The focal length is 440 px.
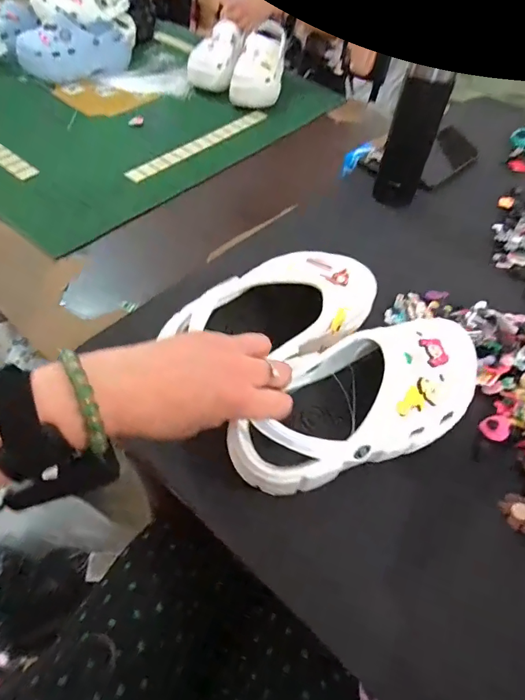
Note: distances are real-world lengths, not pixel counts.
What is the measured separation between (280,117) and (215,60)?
21.0 cm

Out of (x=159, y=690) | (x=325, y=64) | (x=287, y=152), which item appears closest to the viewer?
(x=159, y=690)

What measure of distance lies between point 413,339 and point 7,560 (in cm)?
61.8

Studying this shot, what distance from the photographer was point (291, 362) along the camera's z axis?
381 millimetres

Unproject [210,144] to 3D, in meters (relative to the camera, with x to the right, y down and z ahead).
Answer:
(-0.114, -0.448, 0.966)

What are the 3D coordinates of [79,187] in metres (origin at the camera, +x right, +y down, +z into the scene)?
(-0.360, -0.319, 0.868)

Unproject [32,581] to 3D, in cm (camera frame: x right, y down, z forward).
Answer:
(-33.6, 33.7, 64.4)

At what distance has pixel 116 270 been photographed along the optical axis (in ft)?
2.35

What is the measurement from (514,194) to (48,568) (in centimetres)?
92.0

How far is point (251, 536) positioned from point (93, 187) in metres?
0.74

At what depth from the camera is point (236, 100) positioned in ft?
3.40

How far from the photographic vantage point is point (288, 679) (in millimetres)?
461

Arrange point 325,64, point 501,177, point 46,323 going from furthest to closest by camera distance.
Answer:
point 325,64
point 501,177
point 46,323

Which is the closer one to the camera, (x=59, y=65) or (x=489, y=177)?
(x=489, y=177)

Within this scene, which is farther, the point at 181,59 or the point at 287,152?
the point at 181,59

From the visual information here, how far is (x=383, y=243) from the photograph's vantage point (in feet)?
2.13

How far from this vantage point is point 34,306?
67.0cm

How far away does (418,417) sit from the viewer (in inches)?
14.69

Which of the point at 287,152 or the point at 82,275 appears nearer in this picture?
the point at 82,275

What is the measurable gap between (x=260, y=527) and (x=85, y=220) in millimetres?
674

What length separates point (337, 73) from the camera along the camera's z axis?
4.395 ft

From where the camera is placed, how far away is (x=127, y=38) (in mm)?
1110

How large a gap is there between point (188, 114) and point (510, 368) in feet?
3.08
